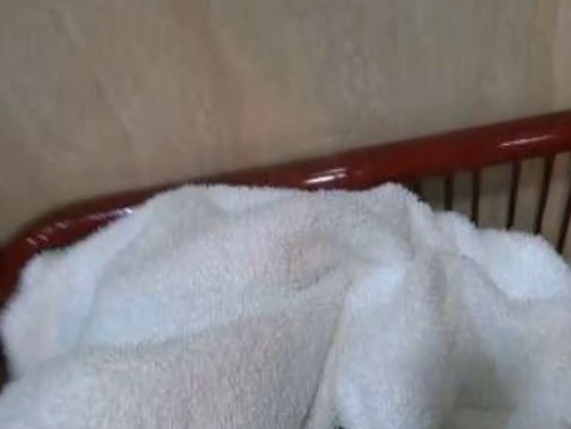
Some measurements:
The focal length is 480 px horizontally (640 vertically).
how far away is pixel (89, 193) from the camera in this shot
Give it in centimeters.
28.7
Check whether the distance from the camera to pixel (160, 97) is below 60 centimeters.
Yes
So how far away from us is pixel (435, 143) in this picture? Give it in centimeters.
23.8
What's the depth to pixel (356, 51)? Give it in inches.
9.0
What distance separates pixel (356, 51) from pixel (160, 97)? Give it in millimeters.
97
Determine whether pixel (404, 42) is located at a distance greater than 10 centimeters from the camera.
Yes
